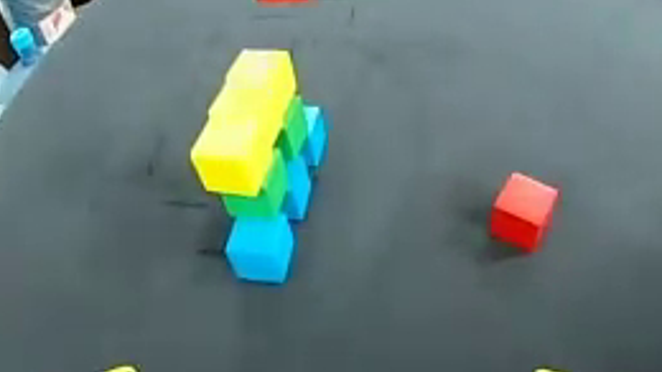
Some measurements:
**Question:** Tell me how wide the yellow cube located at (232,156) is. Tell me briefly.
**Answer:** The real-world width of the yellow cube located at (232,156) is close to 0.041 m.

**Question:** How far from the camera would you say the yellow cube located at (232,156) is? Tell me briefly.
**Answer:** Looking through the camera, the yellow cube located at (232,156) is about 0.268 m away.

